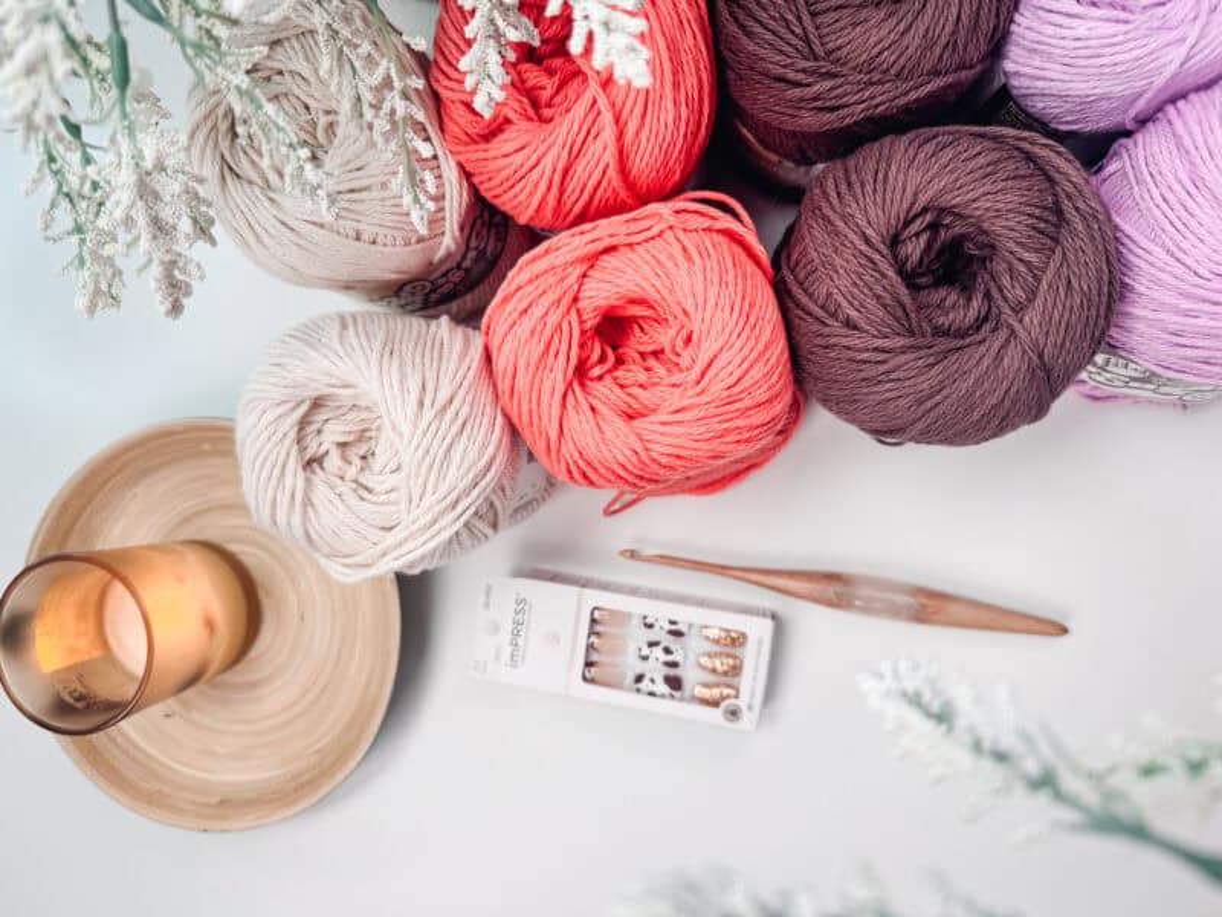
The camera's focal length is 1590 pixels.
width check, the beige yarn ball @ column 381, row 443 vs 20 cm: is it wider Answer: Nope.
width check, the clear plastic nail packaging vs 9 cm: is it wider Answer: Nope.
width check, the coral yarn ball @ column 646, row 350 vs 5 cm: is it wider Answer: Yep.
